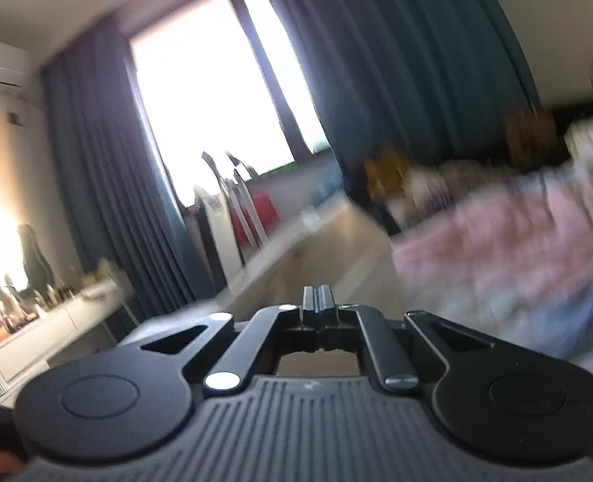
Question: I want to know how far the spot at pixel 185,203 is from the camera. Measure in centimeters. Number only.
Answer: 180.9

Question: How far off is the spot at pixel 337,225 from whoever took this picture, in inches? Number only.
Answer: 14.8

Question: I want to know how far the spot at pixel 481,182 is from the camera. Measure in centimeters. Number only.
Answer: 102.3

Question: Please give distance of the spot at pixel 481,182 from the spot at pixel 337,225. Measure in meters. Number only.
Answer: 0.953

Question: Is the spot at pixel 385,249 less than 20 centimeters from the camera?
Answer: No

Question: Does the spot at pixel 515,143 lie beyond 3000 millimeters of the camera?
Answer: No

